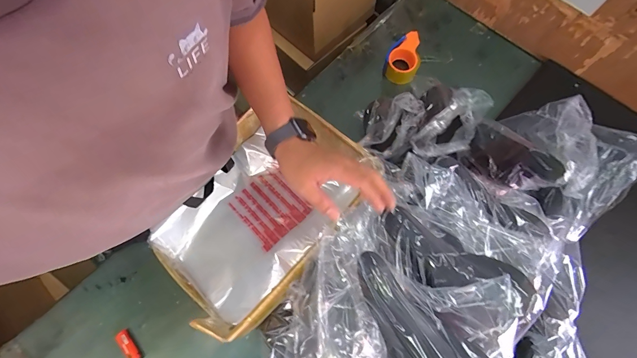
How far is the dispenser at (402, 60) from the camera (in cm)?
87.7
